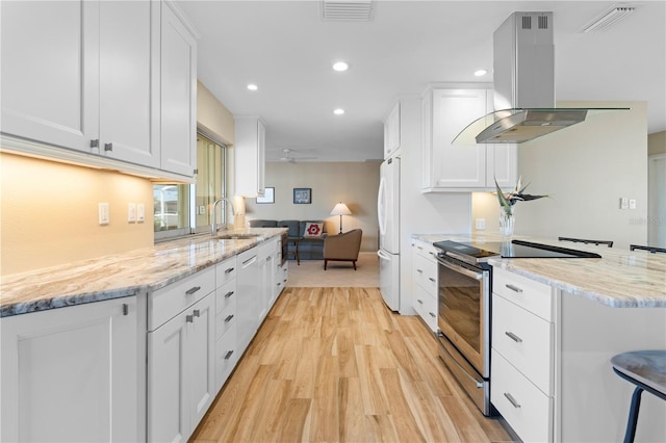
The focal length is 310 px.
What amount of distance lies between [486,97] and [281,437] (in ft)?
11.4

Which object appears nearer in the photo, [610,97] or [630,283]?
[630,283]

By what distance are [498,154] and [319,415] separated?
9.74ft

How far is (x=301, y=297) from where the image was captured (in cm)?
420

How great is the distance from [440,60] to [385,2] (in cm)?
97

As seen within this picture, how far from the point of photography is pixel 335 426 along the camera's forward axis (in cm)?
167

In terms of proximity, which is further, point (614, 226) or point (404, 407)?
point (614, 226)

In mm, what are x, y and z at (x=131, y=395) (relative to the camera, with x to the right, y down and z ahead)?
(-713, 617, 1104)

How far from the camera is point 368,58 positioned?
2676 mm

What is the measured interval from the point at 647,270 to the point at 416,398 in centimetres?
134

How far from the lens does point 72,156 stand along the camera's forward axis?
4.14 ft

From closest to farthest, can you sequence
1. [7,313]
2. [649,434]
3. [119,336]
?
[7,313] → [119,336] → [649,434]

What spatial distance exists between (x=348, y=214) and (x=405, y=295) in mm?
4774

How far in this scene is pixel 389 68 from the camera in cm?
286

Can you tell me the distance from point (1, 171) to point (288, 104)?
3001 millimetres

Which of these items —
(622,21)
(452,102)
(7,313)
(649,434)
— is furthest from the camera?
(452,102)

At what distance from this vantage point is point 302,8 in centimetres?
203

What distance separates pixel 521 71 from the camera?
6.89 ft

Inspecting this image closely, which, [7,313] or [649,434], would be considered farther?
[649,434]

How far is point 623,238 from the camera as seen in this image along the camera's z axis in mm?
3590

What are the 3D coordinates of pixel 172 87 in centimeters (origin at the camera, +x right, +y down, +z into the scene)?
(-101, -84, 196)

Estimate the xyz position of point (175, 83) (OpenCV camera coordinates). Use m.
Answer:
(-1.01, -0.88, 2.00)

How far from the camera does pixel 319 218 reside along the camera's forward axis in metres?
8.45
